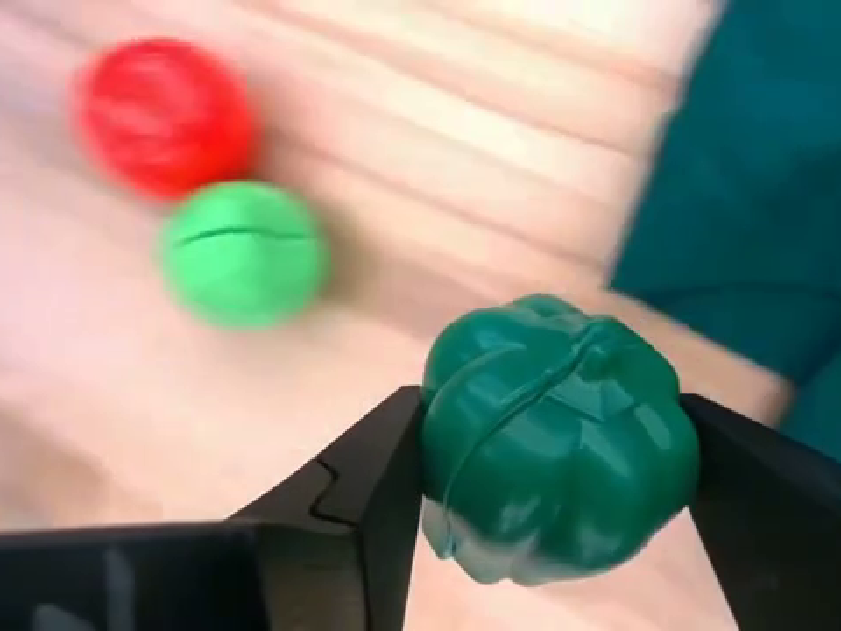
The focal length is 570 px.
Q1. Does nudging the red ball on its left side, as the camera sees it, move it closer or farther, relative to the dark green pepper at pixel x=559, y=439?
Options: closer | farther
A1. closer

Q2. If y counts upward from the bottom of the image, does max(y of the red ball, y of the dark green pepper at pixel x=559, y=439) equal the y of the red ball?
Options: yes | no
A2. yes

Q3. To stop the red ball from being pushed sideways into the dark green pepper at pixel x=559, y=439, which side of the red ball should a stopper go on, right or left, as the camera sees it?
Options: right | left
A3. right

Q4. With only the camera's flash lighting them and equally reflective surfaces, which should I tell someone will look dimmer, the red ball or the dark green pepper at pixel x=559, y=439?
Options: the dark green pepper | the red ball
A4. the red ball

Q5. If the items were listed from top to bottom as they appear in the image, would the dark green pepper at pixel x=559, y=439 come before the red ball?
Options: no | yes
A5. no

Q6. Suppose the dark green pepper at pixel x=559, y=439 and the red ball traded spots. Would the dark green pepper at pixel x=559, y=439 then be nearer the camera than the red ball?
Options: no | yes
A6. no

